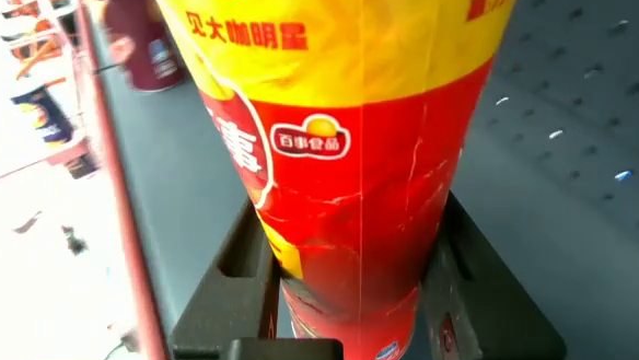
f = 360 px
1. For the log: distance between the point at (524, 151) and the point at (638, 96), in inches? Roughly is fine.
Estimated: 3 inches.
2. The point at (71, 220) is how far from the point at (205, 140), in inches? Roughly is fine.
I get 59 inches.
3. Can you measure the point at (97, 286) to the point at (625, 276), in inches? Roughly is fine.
It's about 58 inches.
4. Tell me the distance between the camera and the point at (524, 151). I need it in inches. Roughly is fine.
About 12 inches from the camera.
